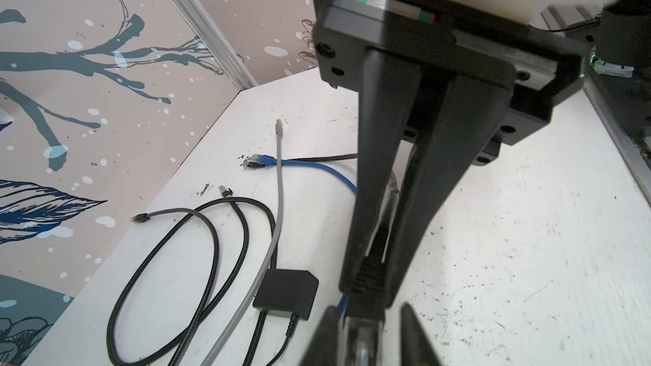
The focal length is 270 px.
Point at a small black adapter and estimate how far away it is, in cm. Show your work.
Location: (286, 291)
Endpoints: (259, 288), (315, 296)
Size in the image = √((315 - 259)² + (296 - 288)²) = 57 px
Actual size ≈ 5.4 cm
Distance from the camera = focal length × actual size / size in the image = 270 × 5.4 / 57 = 25.6 cm
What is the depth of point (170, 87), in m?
0.626
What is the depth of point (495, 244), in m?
0.224
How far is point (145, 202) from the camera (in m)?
0.550
